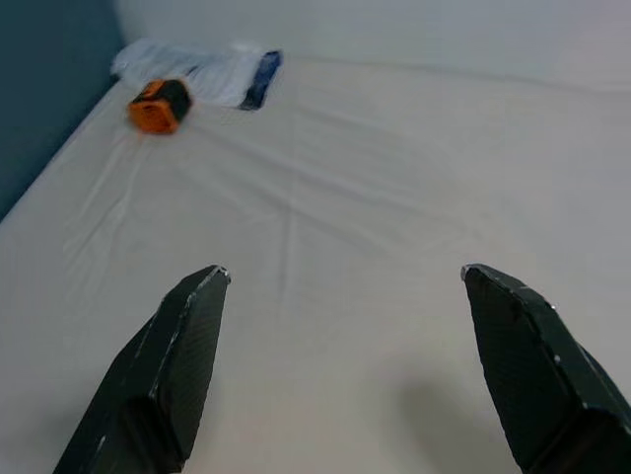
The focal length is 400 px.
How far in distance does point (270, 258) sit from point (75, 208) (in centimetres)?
27.6

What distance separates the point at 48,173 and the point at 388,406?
0.548m

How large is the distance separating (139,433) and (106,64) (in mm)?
820

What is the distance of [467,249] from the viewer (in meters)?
0.476

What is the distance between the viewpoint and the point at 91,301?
43.2cm

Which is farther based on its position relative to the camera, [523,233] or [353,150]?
[353,150]

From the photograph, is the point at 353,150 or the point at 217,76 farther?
the point at 217,76

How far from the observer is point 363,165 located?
58.7 centimetres

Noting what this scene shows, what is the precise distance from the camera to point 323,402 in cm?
35.5

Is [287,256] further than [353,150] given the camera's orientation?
No

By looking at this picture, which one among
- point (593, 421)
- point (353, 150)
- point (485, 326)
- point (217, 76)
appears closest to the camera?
point (593, 421)

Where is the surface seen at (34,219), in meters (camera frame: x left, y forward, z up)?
(0.360, 0.507, 0.020)

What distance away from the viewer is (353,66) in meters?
0.813

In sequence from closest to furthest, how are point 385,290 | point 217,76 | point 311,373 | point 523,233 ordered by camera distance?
point 311,373, point 385,290, point 523,233, point 217,76

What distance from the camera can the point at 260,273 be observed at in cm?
45.7

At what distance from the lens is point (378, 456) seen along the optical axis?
0.323 m

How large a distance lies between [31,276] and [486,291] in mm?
509

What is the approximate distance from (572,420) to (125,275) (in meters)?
0.472

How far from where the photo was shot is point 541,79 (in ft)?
2.780

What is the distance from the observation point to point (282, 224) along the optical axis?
0.508m

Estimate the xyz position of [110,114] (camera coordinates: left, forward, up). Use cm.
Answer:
(34.6, 67.1, 20.3)

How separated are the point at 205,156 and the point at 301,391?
38.9 cm

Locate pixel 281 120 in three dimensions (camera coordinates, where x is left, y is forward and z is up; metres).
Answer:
(0.060, 0.670, 0.190)
